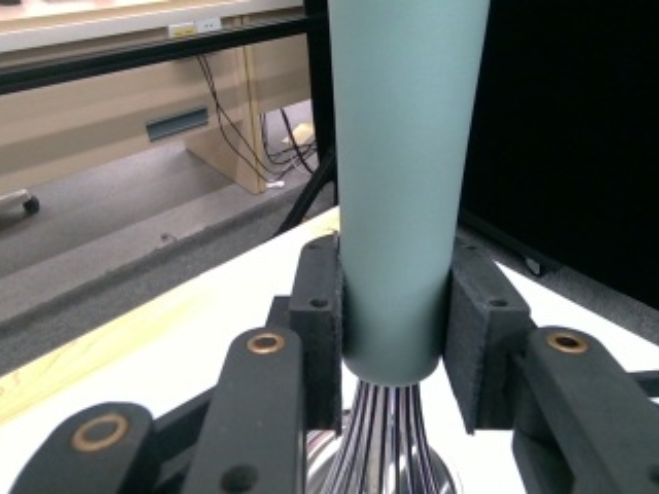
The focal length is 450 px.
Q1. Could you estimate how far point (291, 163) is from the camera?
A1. Close to 200.7 cm.

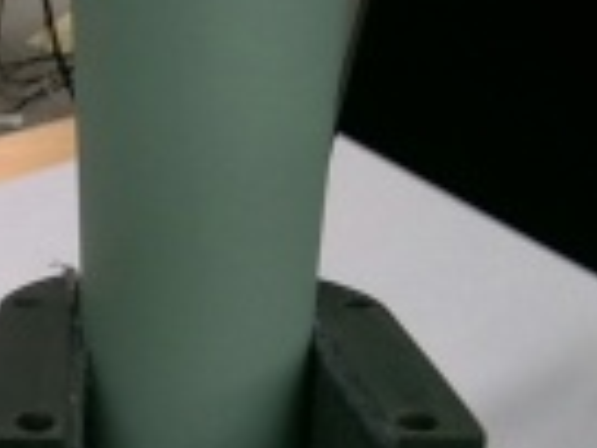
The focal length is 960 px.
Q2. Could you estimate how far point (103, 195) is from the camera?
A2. Close to 8.5 cm.

